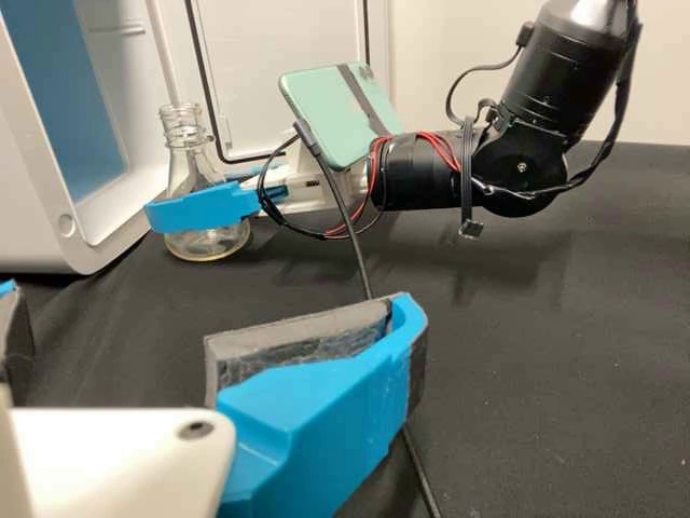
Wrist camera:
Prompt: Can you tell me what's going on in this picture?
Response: A black robot arm with a blue and white gripper is holding a clear glass flask beside an open white appliance. A pale green phone is mounted on the arm, and the table is covered with black cloth. In the foreground, part of another blue and white gripper is visible.

Prompt: Of the spot at x=536, y=409 and the flask at x=184, y=141, which lies nearer to the camera?
Response: The spot at x=536, y=409.

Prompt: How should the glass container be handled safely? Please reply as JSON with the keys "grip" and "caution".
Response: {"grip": "Hold it gently but securely around the neck or body, keeping it upright", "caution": "Avoid squeezing hard or knocking it, as glass can break"}

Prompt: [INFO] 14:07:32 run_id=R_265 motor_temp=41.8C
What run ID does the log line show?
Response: The run ID in the log line is R_265.

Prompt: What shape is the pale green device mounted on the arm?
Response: A flat rectangle with rounded corners.

